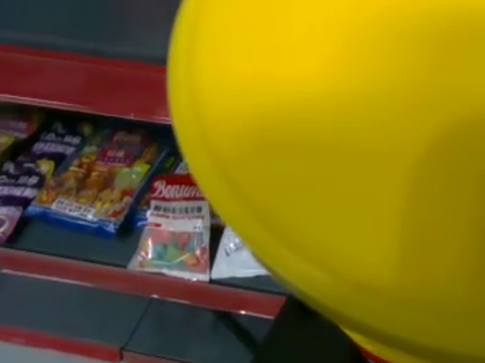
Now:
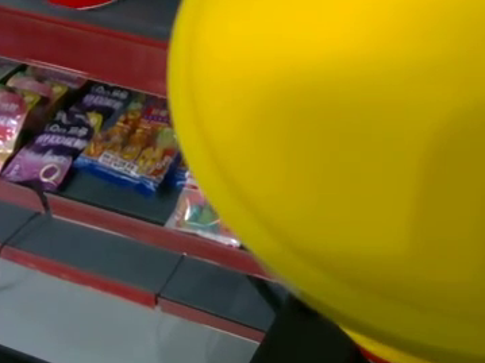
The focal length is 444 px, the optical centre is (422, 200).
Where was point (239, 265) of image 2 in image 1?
[211, 301]
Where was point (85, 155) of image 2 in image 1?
[37, 203]
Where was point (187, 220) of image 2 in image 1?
[150, 259]
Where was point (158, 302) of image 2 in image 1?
[124, 357]
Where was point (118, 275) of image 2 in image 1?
[77, 333]
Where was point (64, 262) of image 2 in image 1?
[14, 325]
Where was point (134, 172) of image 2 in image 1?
[91, 215]
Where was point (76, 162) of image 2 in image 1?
[27, 211]
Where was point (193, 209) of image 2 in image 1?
[157, 248]
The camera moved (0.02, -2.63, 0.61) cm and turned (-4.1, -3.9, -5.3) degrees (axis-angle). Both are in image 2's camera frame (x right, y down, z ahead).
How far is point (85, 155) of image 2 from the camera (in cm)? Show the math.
Same point in image 1: (37, 203)
Lens distortion: small
Corrected for the turn = (37, 203) rotated by (4.1, 3.9, 5.3) degrees = (88, 139)
Disparity in y = 139 - 155 = -16 px
Pixels from centre = 139 - 200 = -61 px
Depth = (focal length * move down - pixels from centre * move ahead) / disparity = (444 * (-2.63) - (-61) * 0.61) / (-16) = (-1167.72 - (-37.21)) / (-16) = -1130.51 / (-16) = 70.7 cm
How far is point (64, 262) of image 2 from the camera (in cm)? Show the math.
Same point in image 1: (14, 325)
Lens distortion: small
Corrected for the turn = (14, 325) rotated by (4.1, 3.9, 5.3) degrees = (64, 251)
Disparity in y = 251 - 262 = -11 px
Pixels from centre = 251 - 200 = 51 px
Depth = (focal length * move down - pixels from centre * move ahead) / disparity = (444 * (-2.63) - 51 * 0.61) / (-11) = (-1167.72 - 31.11) / (-11) = -1198.83 / (-11) = 109.0 cm
